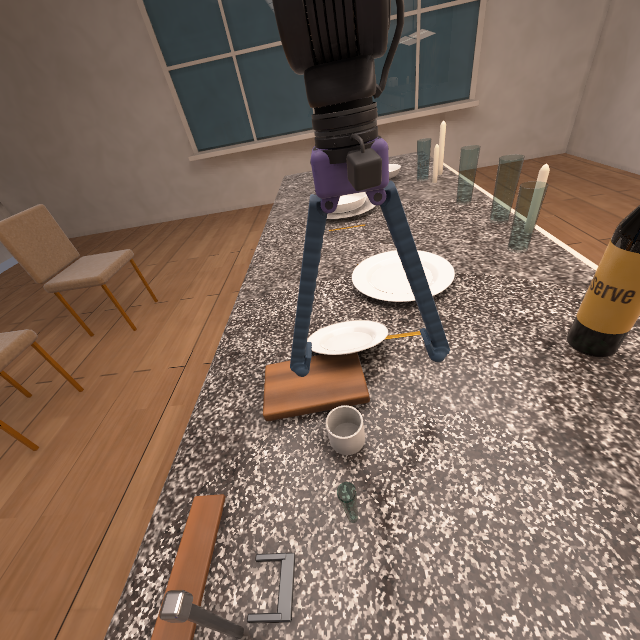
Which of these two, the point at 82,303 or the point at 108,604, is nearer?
the point at 108,604

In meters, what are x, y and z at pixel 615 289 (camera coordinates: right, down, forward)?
(0.466, -0.048, 0.477)

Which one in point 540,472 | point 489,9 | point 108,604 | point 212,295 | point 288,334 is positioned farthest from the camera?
point 489,9

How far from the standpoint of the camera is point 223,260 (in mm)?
3384

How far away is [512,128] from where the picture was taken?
13.647 ft

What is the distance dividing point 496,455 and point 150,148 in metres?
5.417

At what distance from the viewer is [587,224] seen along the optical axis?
268.6 centimetres

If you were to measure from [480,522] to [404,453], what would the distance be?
0.125 meters

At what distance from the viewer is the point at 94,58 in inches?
146.50

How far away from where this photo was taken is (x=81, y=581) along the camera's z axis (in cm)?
119.6

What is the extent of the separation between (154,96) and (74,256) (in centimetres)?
277.5

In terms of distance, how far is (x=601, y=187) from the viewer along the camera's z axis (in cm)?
323.6

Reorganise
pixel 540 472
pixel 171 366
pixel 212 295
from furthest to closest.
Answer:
1. pixel 212 295
2. pixel 171 366
3. pixel 540 472

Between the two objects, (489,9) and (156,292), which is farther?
(489,9)

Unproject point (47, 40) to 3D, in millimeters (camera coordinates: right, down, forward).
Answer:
(-3268, -3352, 3621)

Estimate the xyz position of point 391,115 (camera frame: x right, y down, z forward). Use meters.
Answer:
(0.928, -2.655, 3.919)

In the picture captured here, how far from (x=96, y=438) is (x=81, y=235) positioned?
487.9cm

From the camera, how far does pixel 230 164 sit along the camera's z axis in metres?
4.452

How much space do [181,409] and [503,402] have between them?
5.771 ft

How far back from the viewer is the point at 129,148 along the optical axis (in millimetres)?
4327

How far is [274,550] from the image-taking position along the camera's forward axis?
406 millimetres

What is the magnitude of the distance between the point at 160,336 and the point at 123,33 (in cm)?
385.9

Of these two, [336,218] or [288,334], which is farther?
[336,218]
